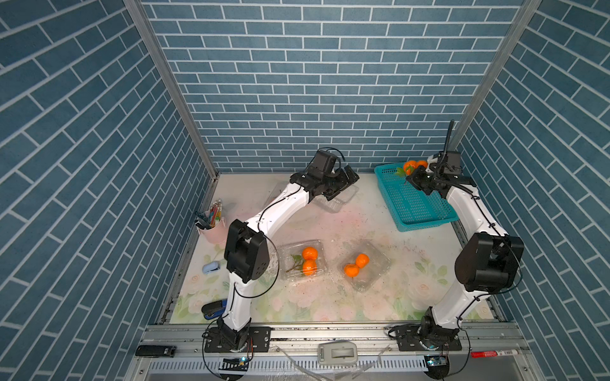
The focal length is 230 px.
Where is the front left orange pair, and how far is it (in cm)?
(306, 262), 87.2 cm
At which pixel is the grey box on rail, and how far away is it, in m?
(331, 352), 0.706 m
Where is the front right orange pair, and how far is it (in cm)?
(362, 260), 88.2 cm
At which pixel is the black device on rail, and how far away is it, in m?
(152, 351), 0.698 m
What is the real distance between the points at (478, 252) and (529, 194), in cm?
43.0
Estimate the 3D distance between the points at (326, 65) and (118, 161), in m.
0.73
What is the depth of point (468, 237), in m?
0.54
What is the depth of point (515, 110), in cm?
78.5
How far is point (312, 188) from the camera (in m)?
0.64
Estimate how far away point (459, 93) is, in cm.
94.5
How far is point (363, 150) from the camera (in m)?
1.16
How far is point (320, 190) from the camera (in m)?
0.68
